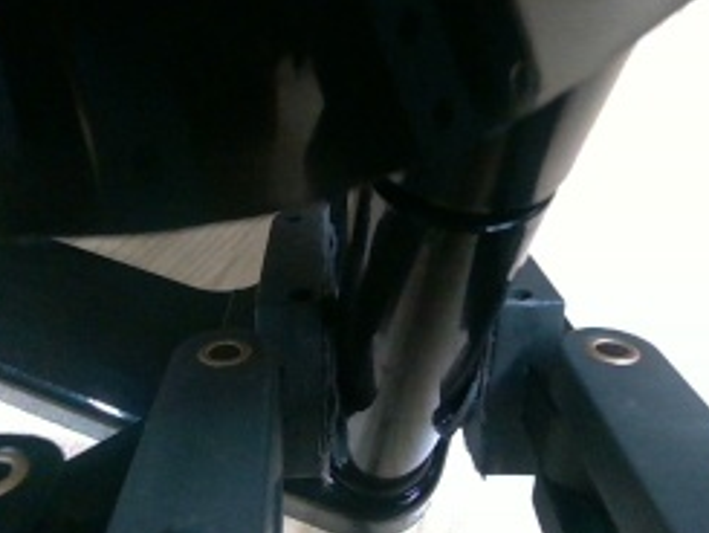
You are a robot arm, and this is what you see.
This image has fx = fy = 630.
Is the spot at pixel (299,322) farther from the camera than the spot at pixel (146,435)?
yes
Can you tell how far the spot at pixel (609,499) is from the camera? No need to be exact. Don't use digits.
seven centimetres
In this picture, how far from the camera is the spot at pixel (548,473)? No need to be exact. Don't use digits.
eight centimetres
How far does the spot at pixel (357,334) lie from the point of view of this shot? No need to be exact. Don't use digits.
eight centimetres
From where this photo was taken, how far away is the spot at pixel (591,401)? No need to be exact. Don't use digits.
seven centimetres
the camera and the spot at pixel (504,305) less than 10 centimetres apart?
yes
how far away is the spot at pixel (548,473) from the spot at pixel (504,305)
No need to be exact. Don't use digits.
two centimetres
